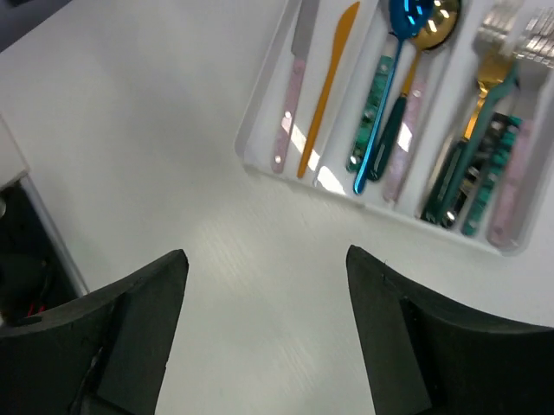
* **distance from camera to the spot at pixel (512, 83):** 0.301 m
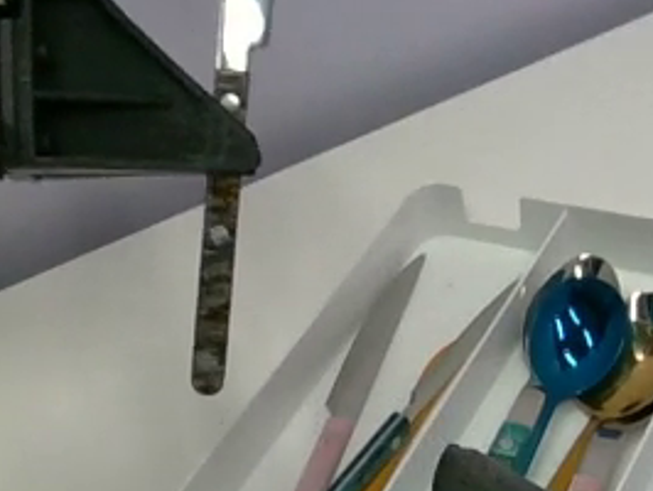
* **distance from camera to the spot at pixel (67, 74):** 0.322 m
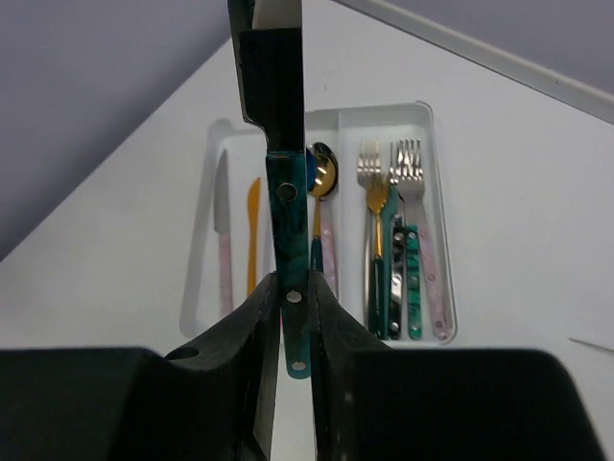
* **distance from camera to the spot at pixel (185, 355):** 0.073 m
